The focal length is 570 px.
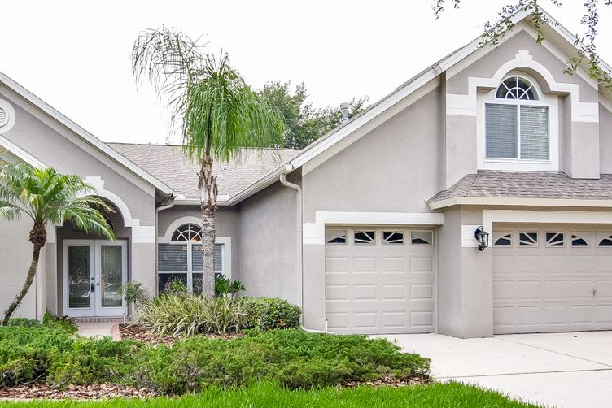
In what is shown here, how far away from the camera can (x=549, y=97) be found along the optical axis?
14.0 m

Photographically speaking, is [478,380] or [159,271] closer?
[478,380]

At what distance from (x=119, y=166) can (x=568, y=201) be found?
9.66 meters

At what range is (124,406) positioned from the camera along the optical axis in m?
5.67

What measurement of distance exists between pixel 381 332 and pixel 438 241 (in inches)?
94.1

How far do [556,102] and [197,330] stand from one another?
31.4ft

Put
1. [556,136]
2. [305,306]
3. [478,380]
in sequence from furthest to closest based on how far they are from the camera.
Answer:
[556,136]
[305,306]
[478,380]

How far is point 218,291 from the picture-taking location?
14.1 m

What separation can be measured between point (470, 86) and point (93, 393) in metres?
10.2

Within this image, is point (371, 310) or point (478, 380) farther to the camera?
point (371, 310)

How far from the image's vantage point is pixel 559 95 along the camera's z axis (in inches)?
551

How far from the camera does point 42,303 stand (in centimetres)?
1116

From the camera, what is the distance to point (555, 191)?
42.2 feet

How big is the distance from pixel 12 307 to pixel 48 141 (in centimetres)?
516

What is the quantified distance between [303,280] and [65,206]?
16.4ft

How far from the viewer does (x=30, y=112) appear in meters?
13.4

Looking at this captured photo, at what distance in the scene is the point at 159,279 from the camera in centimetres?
1525

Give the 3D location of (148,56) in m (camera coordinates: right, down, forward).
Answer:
(-3.34, -3.09, 11.81)

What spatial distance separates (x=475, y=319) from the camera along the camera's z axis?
12167 mm

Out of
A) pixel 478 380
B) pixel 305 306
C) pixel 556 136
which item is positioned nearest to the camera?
pixel 478 380

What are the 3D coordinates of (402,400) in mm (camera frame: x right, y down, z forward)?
(1001, 2120, 6272)

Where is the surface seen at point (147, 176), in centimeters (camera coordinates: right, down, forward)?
(-360, -61, 1259)
